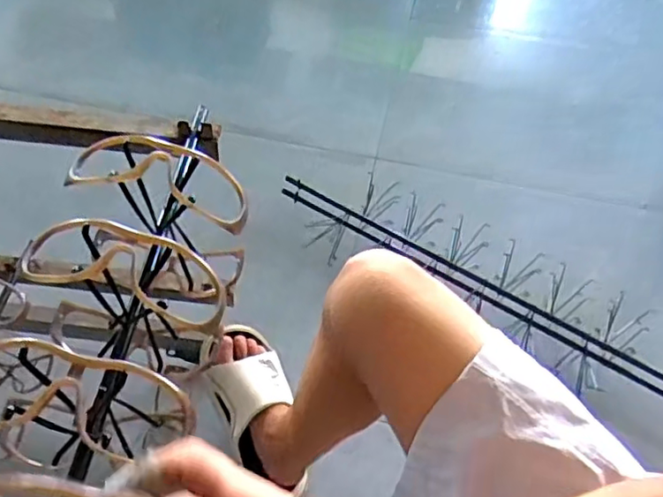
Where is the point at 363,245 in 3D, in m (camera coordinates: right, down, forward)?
(0.054, -0.003, 1.059)

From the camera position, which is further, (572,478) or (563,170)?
(563,170)

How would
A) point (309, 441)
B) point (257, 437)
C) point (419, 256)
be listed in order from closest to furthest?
point (309, 441) < point (257, 437) < point (419, 256)

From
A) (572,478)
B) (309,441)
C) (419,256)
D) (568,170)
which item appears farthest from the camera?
(568,170)

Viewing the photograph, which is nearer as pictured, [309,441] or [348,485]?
[309,441]

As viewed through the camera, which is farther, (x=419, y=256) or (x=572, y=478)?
(x=419, y=256)

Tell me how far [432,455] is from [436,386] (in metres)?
0.057

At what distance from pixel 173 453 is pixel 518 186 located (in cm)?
106.5

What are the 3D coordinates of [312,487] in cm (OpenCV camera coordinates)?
(-2.6, 32.1, 79.9)

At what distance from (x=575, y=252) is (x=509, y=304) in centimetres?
16.8

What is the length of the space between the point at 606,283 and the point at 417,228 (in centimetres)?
31.3

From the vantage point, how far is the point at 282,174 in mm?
1101

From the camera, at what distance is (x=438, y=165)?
47.36 inches

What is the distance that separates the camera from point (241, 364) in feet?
2.561

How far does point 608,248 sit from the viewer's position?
109.3 centimetres

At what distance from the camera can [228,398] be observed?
0.768 meters

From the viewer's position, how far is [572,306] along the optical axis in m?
0.986

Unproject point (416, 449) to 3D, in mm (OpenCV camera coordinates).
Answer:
(63, 152, 454)

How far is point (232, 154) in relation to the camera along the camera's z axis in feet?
3.571

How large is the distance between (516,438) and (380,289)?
144mm

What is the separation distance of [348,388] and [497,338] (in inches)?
6.25

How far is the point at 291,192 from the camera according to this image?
1085 millimetres

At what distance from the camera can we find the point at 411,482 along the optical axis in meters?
0.473
